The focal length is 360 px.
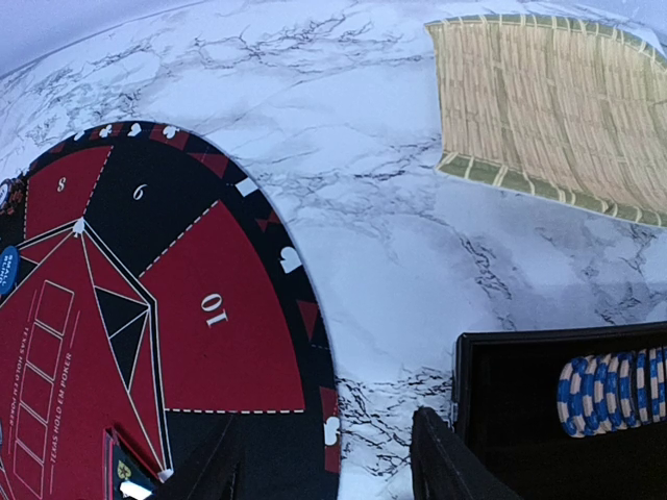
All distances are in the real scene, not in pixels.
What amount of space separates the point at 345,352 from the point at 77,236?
0.229 metres

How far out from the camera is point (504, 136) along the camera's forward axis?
0.588ft

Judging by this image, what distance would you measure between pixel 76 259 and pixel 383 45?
0.293 meters

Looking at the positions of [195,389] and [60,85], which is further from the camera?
[60,85]

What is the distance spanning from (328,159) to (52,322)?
0.246 m

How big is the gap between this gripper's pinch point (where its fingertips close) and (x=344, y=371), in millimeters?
88

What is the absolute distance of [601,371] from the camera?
0.127m

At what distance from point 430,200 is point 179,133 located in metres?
0.191

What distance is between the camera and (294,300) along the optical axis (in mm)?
196

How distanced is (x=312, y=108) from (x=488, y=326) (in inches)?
7.05

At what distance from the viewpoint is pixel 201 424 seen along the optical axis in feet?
0.597

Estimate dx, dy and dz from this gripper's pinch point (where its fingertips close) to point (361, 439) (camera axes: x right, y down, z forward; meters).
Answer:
(0.018, 0.047, 0.074)

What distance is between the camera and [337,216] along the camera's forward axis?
0.683ft

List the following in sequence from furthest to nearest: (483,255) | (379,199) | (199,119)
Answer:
(199,119), (379,199), (483,255)

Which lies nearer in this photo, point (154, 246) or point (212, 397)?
point (212, 397)

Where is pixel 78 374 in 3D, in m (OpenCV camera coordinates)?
(-0.177, 0.091, 0.206)

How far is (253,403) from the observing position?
181 millimetres

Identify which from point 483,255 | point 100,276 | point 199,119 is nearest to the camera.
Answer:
point 483,255

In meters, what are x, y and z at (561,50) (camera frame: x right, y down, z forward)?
(0.171, -0.143, 0.194)

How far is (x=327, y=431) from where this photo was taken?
0.558 feet

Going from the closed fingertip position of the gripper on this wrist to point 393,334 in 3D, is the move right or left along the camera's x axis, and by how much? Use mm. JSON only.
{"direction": "right", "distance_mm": 35}

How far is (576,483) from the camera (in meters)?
0.120

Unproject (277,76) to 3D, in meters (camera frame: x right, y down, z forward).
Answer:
(-0.036, -0.132, 0.255)

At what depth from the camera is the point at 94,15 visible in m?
0.352

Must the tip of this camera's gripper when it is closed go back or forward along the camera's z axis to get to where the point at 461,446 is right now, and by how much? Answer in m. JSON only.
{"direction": "back", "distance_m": 0.023}

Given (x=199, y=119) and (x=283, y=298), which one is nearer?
(x=283, y=298)

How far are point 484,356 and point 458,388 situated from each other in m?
0.018
